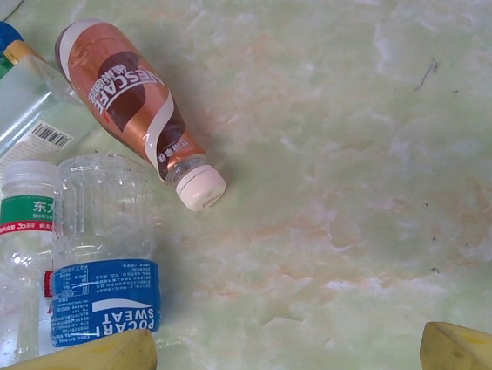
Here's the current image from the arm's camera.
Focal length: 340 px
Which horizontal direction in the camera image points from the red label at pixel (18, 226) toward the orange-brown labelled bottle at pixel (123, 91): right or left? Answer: Right
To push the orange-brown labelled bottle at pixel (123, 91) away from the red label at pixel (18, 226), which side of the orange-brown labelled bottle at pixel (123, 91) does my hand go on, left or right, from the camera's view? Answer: Left
